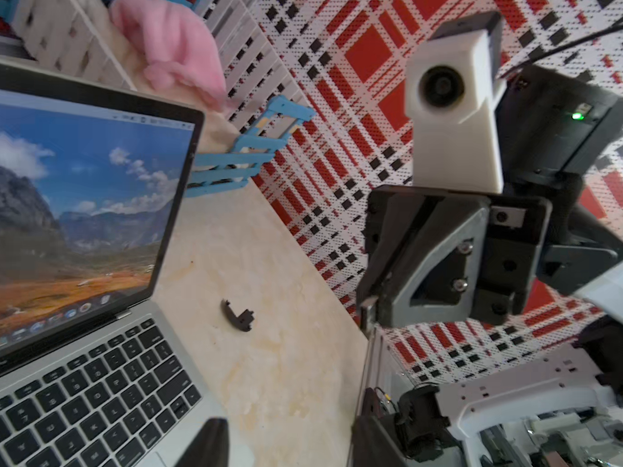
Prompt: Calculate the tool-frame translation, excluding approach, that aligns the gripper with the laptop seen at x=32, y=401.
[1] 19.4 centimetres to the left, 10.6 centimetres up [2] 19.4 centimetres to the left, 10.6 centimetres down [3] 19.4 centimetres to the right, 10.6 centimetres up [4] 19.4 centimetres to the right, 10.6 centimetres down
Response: 2

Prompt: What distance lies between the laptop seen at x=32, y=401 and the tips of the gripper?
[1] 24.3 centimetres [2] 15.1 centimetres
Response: 1

